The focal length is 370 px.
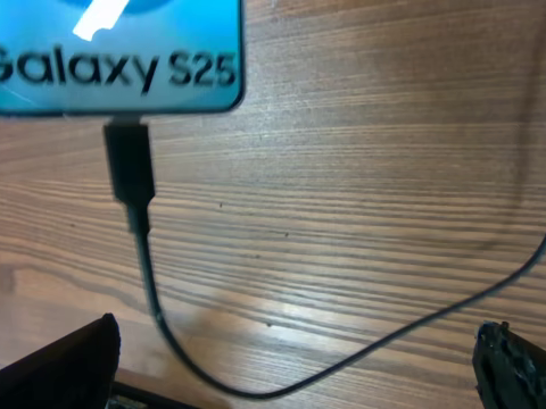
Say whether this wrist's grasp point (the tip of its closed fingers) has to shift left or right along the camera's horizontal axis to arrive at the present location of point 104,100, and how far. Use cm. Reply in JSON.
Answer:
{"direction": "left", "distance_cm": 5.1}

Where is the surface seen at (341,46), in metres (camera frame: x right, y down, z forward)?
(0.047, -0.107, 0.246)

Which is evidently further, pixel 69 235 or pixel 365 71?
pixel 69 235

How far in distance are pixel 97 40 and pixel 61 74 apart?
0.040 ft

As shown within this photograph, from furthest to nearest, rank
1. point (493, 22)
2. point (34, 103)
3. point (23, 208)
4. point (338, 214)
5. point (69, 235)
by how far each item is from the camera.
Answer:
1. point (23, 208)
2. point (69, 235)
3. point (338, 214)
4. point (493, 22)
5. point (34, 103)

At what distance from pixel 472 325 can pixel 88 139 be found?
37.7cm

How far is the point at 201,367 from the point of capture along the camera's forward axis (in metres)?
0.37

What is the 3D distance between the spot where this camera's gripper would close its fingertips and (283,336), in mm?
232

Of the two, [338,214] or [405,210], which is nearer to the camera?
[405,210]

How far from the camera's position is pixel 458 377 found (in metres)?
0.25

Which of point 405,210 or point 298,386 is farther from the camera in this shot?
point 298,386

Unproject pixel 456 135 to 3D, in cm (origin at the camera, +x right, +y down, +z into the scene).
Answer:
(11.5, -4.3, 22.3)

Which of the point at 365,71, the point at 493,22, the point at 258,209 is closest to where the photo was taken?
the point at 493,22

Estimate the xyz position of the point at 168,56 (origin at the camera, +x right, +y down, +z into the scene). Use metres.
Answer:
(-0.028, -0.040, 0.102)

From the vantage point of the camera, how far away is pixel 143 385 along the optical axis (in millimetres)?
413

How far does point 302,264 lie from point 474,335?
0.13 meters

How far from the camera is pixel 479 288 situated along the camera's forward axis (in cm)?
23.3

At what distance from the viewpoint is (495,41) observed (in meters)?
0.20

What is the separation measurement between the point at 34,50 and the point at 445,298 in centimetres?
25.3

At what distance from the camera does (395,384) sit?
0.27 metres

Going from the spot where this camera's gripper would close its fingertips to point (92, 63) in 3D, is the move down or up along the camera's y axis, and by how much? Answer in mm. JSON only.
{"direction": "up", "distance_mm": 71}

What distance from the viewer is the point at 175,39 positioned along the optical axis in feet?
0.33

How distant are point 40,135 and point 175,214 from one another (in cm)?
19.5

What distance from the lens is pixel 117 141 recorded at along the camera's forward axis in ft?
0.36

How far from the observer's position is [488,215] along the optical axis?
22.2cm

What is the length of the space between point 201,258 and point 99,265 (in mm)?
141

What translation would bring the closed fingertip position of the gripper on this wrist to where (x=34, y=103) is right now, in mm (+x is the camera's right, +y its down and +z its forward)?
(-65, -60, 0)
